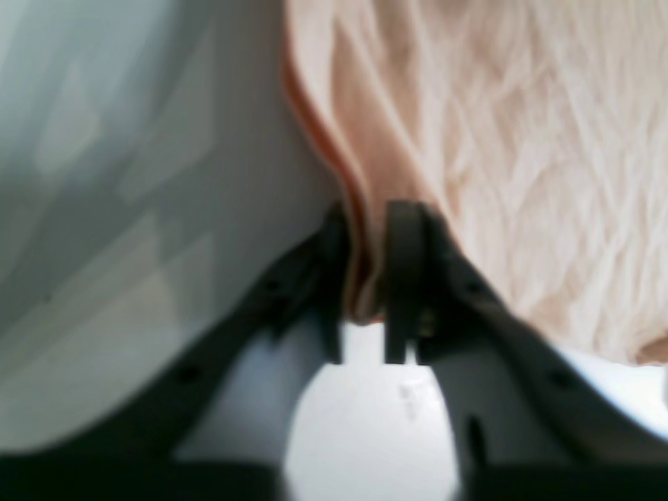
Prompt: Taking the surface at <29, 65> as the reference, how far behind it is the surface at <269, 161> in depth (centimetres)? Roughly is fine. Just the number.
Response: 3

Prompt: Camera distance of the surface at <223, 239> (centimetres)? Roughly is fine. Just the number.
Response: 11

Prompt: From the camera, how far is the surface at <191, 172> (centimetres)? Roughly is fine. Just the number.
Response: 10

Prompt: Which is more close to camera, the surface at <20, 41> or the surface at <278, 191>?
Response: surface at <20, 41>

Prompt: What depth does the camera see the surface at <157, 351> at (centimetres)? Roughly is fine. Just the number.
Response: 10

